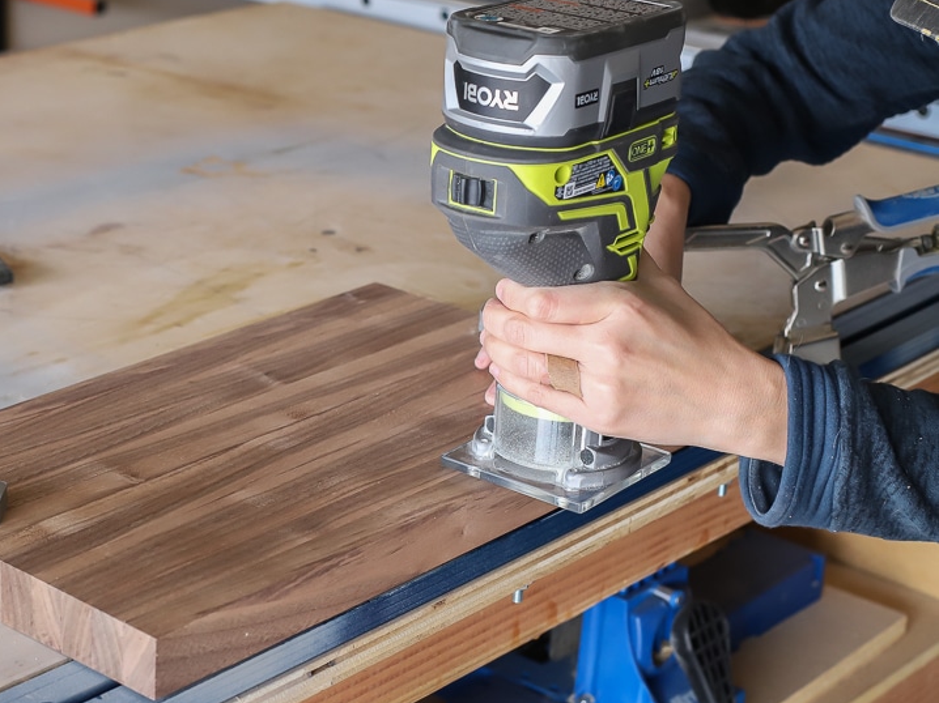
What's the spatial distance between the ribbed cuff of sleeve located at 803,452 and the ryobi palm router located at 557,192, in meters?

Approximately 0.20 m.

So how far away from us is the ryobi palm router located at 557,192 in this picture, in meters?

Approximately 1.17 m.

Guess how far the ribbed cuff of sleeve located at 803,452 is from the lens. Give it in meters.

Approximately 1.24 m.

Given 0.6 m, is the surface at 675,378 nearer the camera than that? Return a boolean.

False

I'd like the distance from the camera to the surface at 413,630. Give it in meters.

Approximately 1.18 m.

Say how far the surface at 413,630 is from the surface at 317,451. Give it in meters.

Approximately 0.14 m.

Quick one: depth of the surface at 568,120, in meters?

Approximately 1.15 m.

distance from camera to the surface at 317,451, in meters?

Approximately 1.28 m.

